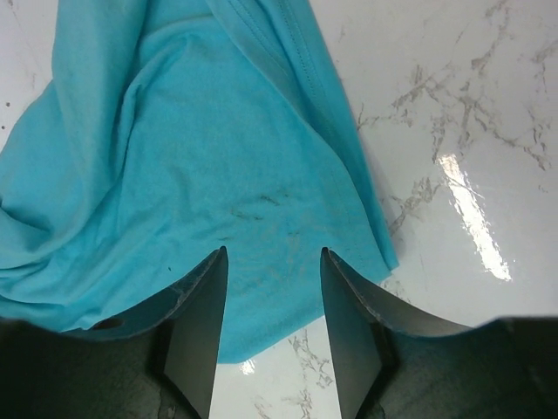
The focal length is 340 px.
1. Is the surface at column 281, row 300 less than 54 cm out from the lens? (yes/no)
Yes.
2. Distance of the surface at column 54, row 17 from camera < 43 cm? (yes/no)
Yes.
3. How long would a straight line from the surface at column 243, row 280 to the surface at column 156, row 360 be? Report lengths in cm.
~18.6 cm.
